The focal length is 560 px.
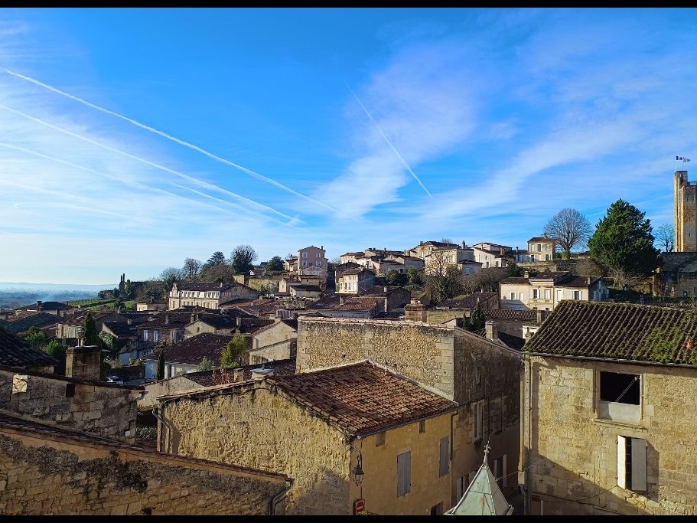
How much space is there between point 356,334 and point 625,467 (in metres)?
7.57

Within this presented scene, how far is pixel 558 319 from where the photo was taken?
15.8 metres

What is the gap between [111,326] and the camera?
55560mm

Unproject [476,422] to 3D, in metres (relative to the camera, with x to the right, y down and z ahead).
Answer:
(3.56, 4.48, 15.47)

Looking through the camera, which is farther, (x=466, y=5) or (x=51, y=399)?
(x=51, y=399)

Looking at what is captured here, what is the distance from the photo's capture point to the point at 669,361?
12767mm

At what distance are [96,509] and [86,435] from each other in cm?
204

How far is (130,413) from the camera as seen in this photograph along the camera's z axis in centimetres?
1099

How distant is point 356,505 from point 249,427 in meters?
3.02

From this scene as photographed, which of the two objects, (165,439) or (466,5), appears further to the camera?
(165,439)

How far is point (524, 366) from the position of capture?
48.1ft

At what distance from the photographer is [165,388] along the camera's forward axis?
23.3 m

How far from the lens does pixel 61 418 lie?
9904mm

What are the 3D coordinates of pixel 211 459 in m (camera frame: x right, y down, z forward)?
(-3.12, 4.51, 12.74)

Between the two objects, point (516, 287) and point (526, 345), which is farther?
point (516, 287)

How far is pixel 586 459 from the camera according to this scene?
45.1 ft

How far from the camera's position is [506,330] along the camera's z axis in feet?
136

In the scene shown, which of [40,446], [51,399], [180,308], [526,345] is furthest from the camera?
[180,308]

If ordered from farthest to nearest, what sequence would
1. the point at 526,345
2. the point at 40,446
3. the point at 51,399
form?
the point at 526,345 > the point at 51,399 > the point at 40,446

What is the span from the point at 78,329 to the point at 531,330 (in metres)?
43.6

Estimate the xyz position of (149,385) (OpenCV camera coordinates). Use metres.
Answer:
(-8.55, 5.33, 24.03)

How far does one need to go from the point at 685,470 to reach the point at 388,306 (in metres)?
47.8

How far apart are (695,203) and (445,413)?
240ft
